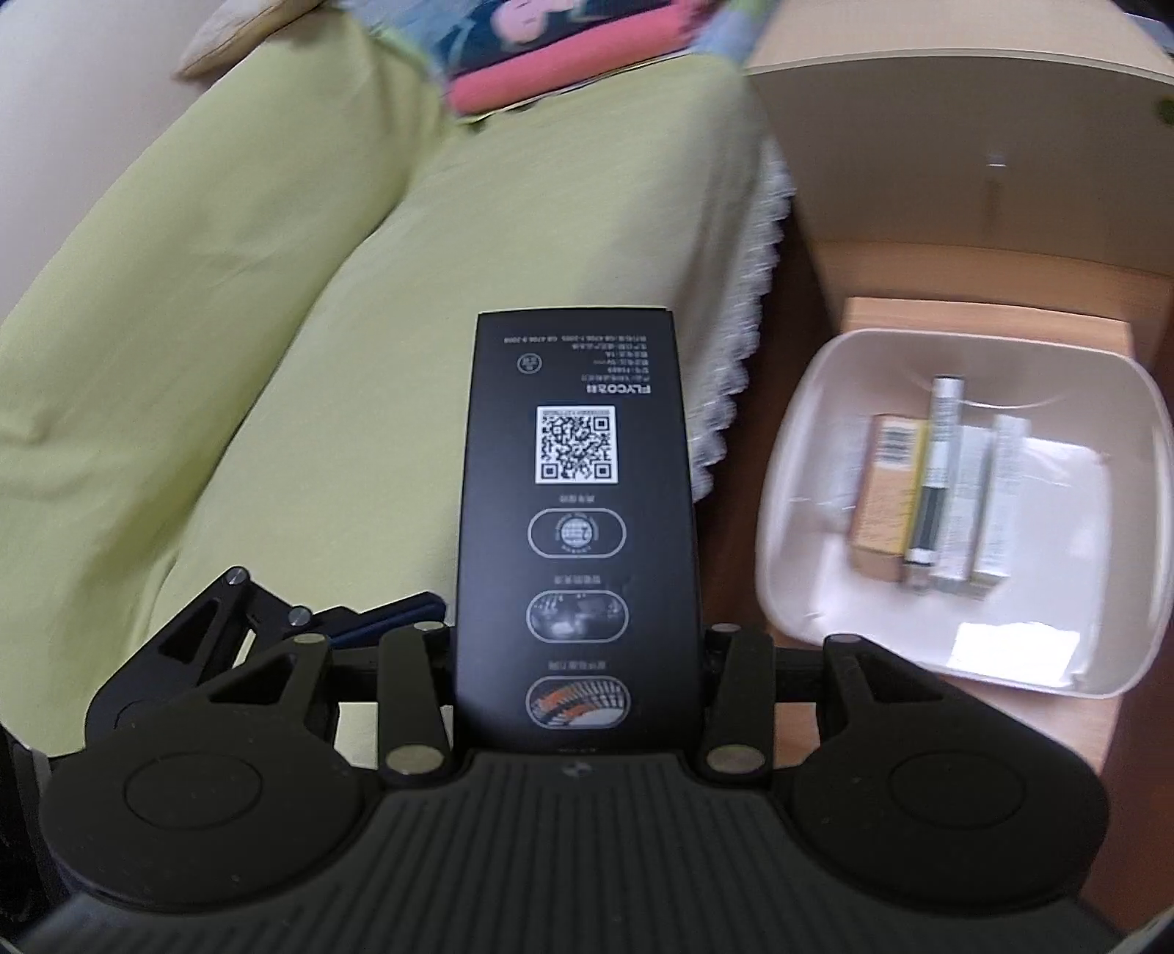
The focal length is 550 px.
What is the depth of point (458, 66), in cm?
83.9
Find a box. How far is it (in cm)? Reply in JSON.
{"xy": [577, 514], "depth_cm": 9.9}
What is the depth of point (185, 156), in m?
0.596
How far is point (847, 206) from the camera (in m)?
0.429
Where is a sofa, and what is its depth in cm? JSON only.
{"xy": [257, 294], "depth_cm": 73.4}
